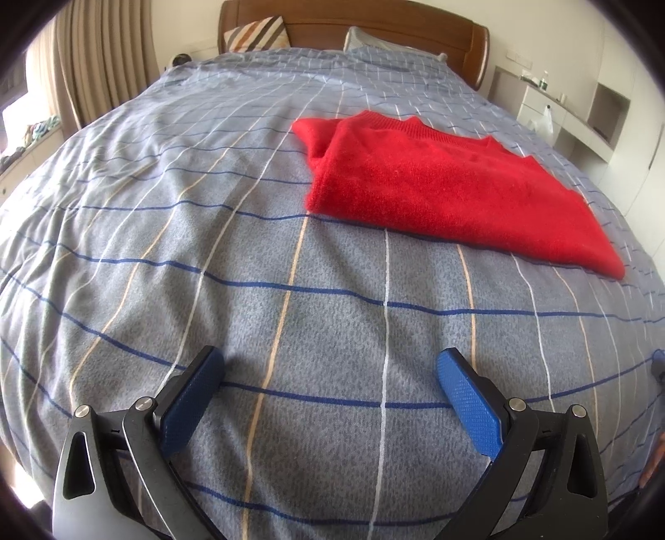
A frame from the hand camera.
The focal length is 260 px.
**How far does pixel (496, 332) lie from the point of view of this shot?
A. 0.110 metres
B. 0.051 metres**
A

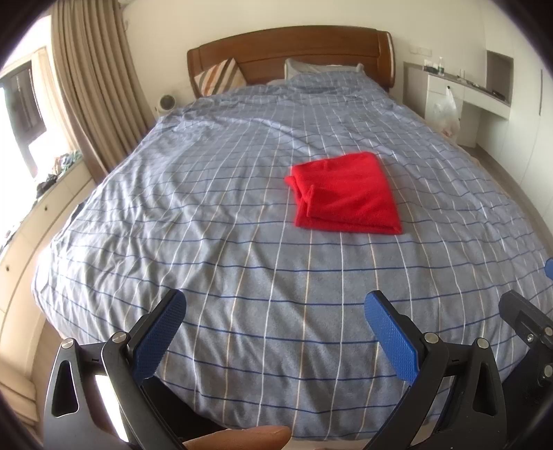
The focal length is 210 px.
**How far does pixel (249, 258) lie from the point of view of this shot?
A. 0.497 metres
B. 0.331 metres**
B

